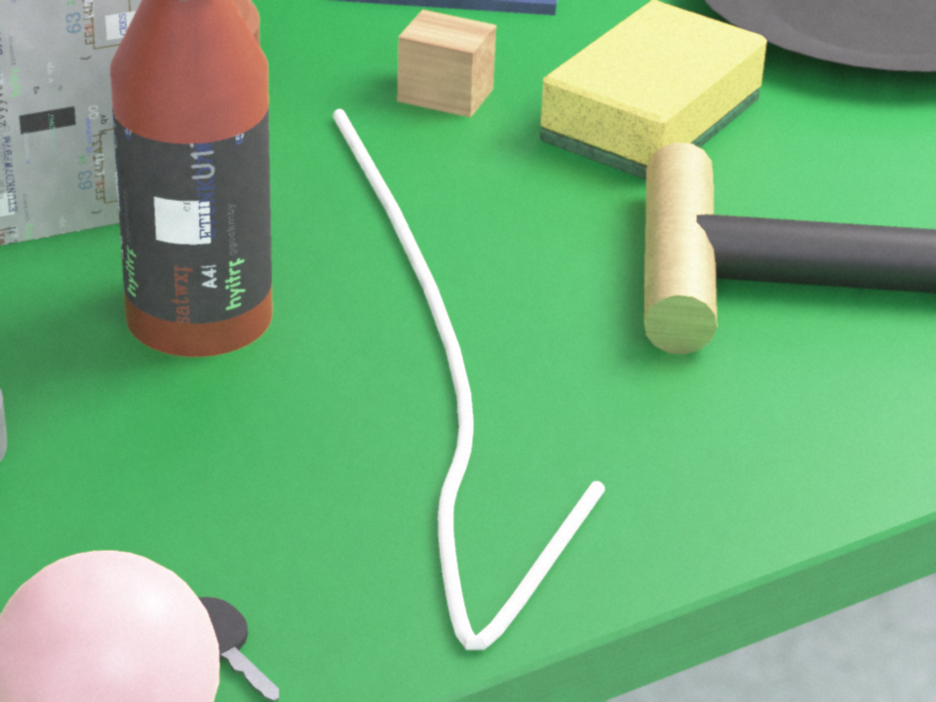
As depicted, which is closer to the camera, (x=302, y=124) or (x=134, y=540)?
(x=134, y=540)

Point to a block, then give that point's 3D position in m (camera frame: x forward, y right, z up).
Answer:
(446,63), at (0.993, -0.009, 0.123)

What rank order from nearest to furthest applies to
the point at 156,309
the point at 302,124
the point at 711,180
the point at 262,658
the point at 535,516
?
1. the point at 262,658
2. the point at 535,516
3. the point at 156,309
4. the point at 711,180
5. the point at 302,124

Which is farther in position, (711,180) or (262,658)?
(711,180)

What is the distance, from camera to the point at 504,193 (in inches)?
37.57

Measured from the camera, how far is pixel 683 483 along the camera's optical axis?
2.638ft

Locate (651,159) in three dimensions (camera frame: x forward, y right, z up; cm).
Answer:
(94.2, 7.5, 7.8)

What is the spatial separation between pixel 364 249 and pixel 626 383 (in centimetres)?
13.0

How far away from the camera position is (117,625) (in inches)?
25.36

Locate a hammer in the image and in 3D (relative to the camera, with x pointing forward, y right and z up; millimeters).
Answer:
(754, 252), at (890, 110, 38)

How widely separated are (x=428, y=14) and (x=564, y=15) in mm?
95

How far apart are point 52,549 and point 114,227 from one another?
0.642 ft

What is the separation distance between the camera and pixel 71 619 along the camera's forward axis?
64.4cm

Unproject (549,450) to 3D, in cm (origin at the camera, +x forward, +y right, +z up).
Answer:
(81.6, 2.9, -3.5)

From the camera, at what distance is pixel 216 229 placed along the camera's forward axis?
824mm

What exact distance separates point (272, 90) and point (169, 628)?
1.356 ft

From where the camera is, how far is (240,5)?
100.6 centimetres

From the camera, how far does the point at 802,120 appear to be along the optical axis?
39.83 inches

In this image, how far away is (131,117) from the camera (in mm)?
803
